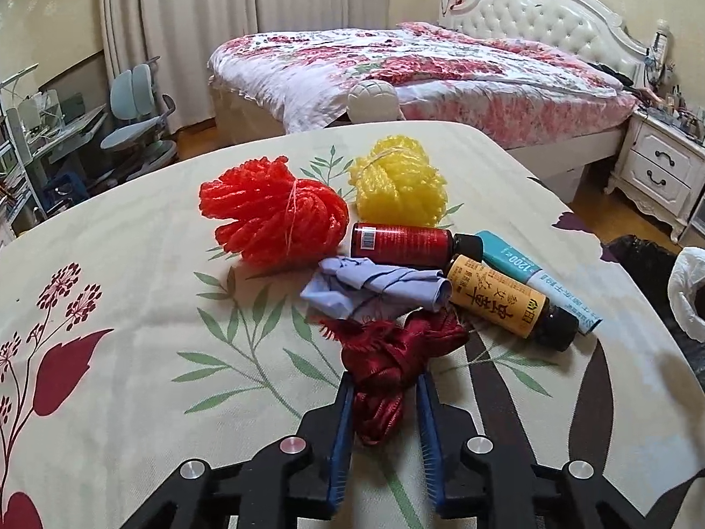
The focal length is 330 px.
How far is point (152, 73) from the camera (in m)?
1.395
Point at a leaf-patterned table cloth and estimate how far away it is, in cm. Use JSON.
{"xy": [119, 351], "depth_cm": 13.9}
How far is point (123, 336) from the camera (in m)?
0.146
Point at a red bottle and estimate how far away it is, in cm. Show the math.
Pixel: (409, 246)
Edge pixels: (351, 243), (482, 252)
Apparent size = √((482 − 351)² + (252 − 243)²) = 131 px
True size ≈ 6.9 cm
Distance from the camera = focal length × true size / apparent size = 330 × 6.9 / 131 = 17.4 cm
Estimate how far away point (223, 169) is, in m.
0.271
